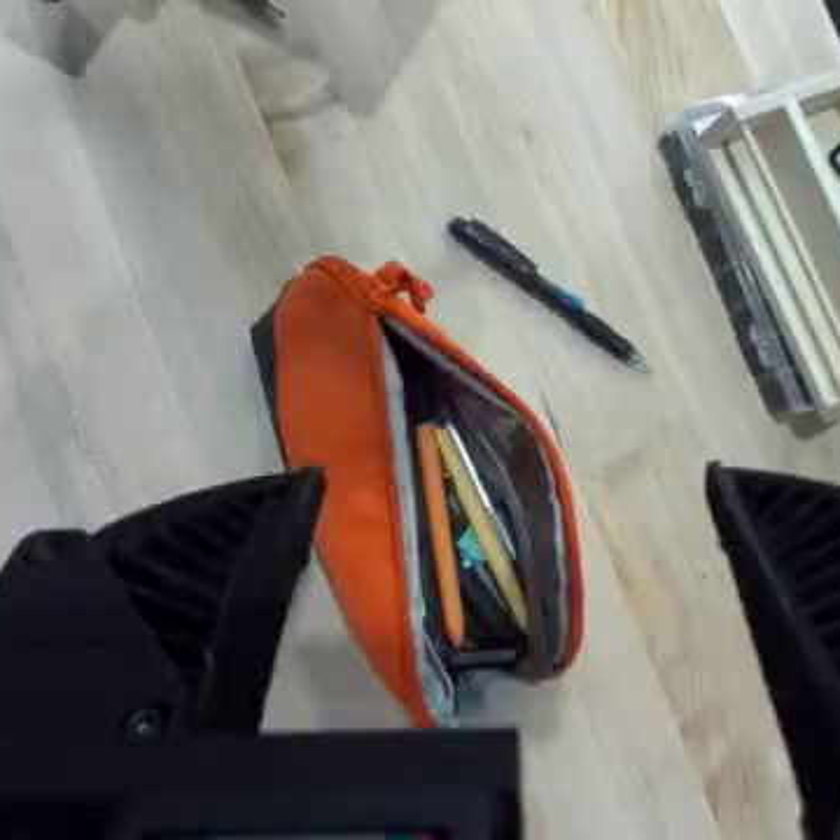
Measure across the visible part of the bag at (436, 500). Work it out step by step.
True span ≈ 21.2 cm
Endpoints: (336, 260), (508, 671)
Span in pixels = √((508 - 336)² + (671 - 260)²) = 446 px
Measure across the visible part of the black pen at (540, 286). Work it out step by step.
True span ≈ 14.3 cm
Endpoints: (455, 220), (650, 372)
Span in pixels = √((650 - 455)² + (372 - 220)²) = 247 px
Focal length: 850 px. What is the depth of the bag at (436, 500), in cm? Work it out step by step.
Depth = focal length · true span / span in pixels = 850 · 21.2 / 446 = 40.4 cm
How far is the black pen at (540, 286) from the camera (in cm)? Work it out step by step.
Depth = focal length · true span / span in pixels = 850 · 14.3 / 247 = 49.2 cm
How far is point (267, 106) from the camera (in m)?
0.462
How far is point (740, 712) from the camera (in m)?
0.487
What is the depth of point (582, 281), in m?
0.503
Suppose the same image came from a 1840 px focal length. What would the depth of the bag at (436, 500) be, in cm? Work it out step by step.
Depth = focal length · true span / span in pixels = 1840 · 21.2 / 446 = 87.5 cm
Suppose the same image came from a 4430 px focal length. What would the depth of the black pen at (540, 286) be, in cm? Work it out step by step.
Depth = focal length · true span / span in pixels = 4430 · 14.3 / 247 = 256.5 cm
